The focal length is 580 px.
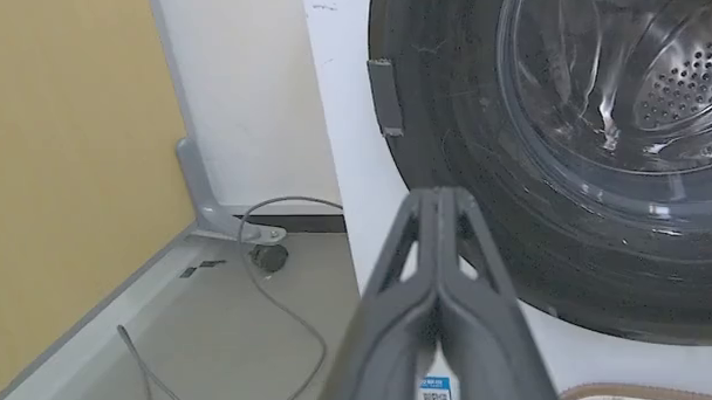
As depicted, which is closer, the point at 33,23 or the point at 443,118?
the point at 443,118

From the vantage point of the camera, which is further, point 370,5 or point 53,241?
point 53,241

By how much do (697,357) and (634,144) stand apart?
224mm

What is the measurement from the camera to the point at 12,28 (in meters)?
0.88

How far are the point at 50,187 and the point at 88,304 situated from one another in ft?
0.70

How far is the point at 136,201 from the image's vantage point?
3.730ft

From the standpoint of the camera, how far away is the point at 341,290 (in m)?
1.09

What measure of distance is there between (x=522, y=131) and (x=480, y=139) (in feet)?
0.14

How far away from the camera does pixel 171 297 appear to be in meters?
1.19

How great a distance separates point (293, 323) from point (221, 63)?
1.744 feet

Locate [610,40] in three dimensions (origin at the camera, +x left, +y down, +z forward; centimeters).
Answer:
(-21.0, -13.3, 44.7)

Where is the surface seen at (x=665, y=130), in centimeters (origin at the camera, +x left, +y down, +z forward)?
(-26.9, -6.0, 46.6)

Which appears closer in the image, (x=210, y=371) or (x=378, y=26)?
(x=378, y=26)

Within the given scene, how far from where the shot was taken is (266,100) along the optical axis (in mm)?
1197

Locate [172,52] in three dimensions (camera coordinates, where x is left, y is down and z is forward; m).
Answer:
(0.361, -0.297, 1.201)

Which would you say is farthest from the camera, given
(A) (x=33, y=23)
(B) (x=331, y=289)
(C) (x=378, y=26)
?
(B) (x=331, y=289)

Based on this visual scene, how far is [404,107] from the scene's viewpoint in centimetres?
45.7

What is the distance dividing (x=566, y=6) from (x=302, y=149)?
0.84 meters

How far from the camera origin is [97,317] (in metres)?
1.08

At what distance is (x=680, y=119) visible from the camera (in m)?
0.46

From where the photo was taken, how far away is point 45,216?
0.95m

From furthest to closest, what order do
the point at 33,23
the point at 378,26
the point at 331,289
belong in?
the point at 331,289 > the point at 33,23 > the point at 378,26

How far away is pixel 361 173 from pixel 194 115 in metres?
0.81
